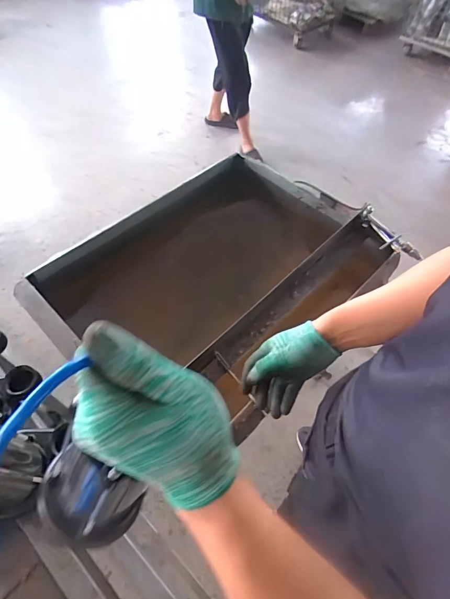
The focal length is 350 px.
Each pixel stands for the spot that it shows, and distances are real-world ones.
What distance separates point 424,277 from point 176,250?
72.9cm

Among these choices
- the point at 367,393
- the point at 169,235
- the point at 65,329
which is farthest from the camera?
the point at 169,235

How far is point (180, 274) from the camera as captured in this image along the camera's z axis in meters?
1.081

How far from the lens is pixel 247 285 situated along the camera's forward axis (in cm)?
105.8

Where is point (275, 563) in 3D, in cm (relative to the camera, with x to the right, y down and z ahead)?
(3.3, 17.1, 22.9)

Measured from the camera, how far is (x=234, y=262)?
1.073m

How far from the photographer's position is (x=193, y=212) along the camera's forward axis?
105.5 cm

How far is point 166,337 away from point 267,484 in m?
0.682

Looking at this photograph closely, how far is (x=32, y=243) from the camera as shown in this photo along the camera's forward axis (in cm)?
196.4

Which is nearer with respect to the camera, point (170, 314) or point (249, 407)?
point (249, 407)

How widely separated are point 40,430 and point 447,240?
2.566 metres

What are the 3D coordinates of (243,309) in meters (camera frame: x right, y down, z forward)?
(0.055, 0.030, 1.039)

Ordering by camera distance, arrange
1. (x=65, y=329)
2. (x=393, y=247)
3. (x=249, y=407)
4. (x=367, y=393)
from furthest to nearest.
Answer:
(x=393, y=247) → (x=65, y=329) → (x=249, y=407) → (x=367, y=393)

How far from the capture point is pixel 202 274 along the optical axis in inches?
42.43

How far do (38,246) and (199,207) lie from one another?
1.327m

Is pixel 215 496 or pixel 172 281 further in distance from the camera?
pixel 172 281

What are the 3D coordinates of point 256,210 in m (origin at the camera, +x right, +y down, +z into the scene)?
(0.100, -0.280, 1.118)

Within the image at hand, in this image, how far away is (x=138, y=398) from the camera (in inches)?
8.02

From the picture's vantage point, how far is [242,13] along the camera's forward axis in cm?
170.0

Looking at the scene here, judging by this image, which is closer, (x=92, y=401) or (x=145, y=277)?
(x=92, y=401)

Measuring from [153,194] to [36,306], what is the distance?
5.370ft

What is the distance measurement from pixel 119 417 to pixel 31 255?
2071mm

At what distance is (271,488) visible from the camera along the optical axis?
50.00 inches
